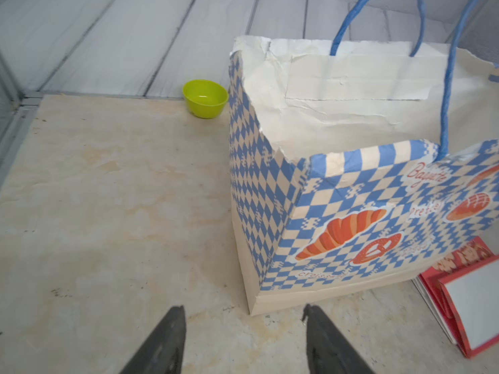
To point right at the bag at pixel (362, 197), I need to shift 8cm right and 2cm up.
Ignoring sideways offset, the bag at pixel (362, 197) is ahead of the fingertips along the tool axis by 6cm.
